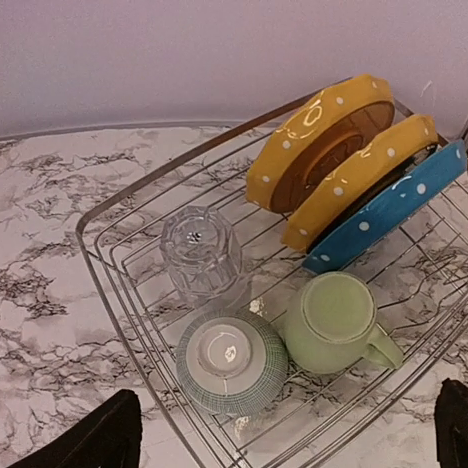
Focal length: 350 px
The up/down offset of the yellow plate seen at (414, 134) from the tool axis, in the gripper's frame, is 5.1 centimeters up.
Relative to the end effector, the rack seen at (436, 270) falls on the right.
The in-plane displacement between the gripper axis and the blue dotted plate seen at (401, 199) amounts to 8.3 centimeters to the right and 1.0 centimeters up.
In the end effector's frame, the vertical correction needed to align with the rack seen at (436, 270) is 12.8 centimeters down.
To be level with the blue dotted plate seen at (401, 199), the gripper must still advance 15.9 centimeters.
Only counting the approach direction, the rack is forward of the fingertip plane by 28.7 centimeters.
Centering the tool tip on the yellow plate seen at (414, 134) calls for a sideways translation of 10.5 centimeters to the right.
